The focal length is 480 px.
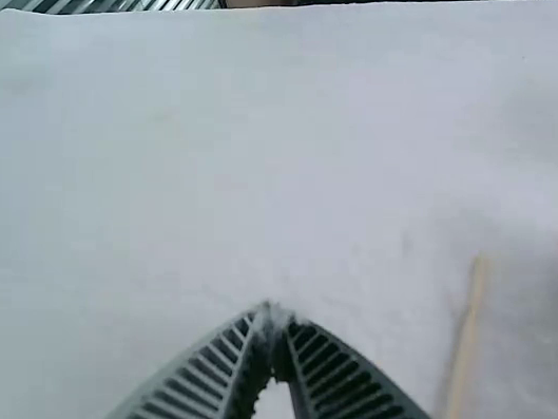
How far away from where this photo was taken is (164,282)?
22.7 centimetres

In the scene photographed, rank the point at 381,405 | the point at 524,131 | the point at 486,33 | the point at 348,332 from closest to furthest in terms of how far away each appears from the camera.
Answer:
the point at 381,405 < the point at 348,332 < the point at 524,131 < the point at 486,33

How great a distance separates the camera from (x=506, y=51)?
0.970ft

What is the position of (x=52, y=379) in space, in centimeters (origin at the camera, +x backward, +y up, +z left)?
(-20.7, -7.3, 9.7)

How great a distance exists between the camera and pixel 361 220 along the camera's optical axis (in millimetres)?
231

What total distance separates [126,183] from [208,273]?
8.1cm

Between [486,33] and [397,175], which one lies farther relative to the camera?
[486,33]

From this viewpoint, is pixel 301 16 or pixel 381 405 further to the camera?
pixel 301 16

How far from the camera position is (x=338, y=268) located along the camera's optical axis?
217 millimetres

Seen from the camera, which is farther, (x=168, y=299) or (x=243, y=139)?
(x=243, y=139)

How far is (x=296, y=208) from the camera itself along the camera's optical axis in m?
0.24

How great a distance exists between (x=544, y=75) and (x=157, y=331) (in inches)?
9.99

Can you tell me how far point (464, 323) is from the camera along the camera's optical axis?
192 mm

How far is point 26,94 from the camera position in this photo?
1.097 feet

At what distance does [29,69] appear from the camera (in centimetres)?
35.3

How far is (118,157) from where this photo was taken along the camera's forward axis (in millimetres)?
283

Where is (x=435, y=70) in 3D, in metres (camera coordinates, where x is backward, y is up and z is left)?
(-0.293, 0.085, -0.095)

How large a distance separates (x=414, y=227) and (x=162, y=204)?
0.13m

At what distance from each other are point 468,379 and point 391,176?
0.343ft

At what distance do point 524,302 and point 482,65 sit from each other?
0.16 m

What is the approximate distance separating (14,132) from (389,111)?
0.769 ft

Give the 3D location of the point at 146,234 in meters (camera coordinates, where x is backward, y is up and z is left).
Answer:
(-0.246, -0.013, 0.068)

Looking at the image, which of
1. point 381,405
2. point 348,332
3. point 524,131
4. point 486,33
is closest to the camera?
point 381,405
